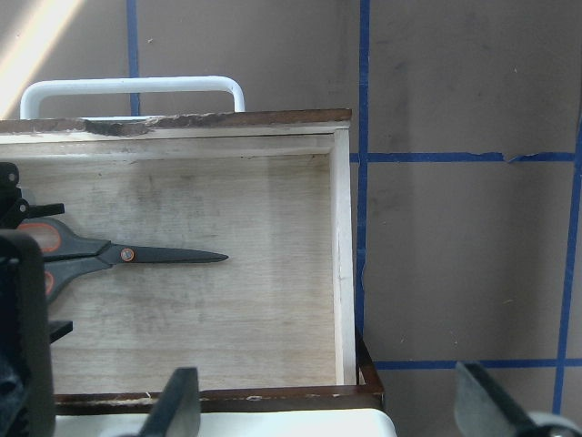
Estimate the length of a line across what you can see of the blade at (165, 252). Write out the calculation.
Actual span ≈ 9.0 cm
Endpoints: (99, 254), (213, 252)
Span in the image = sqrt((213 - 99)^2 + (254 - 252)^2) = 114 px
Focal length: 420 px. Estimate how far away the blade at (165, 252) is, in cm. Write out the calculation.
Depth = focal length * actual span / span in the image = 420 * 9.0 / 114 = 33.2 cm
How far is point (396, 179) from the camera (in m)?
0.457
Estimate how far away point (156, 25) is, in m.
0.434
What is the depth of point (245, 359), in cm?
34.9
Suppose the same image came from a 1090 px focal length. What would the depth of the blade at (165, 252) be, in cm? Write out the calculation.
Depth = focal length * actual span / span in the image = 1090 * 9.0 / 114 = 86.1 cm
